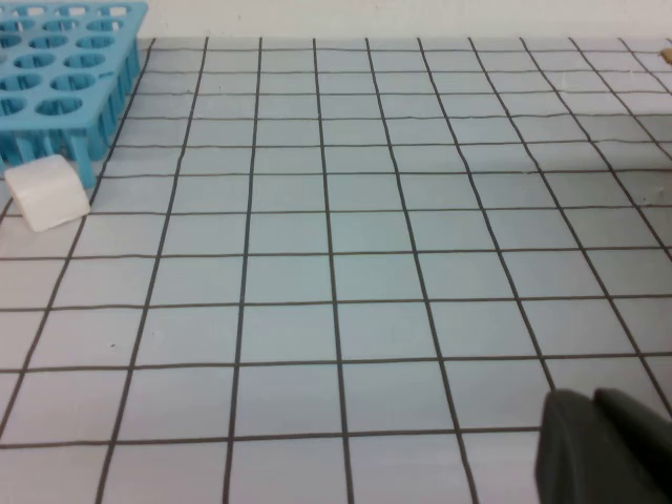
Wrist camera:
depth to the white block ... 360 millimetres
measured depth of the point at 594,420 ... 98 millimetres
